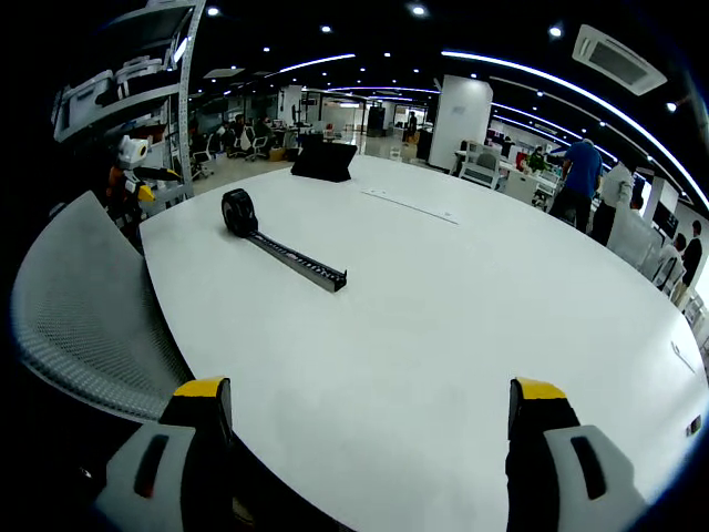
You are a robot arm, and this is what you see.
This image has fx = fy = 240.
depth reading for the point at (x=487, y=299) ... 12.7 inches
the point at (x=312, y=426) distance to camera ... 6.7 inches
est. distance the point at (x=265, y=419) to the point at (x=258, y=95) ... 279.9 inches
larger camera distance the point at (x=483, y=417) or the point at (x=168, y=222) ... the point at (x=168, y=222)
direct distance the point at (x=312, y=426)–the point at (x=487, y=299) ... 11.6 inches
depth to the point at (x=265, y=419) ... 6.6 inches
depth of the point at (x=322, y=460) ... 5.7 inches
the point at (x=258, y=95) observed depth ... 179.0 inches
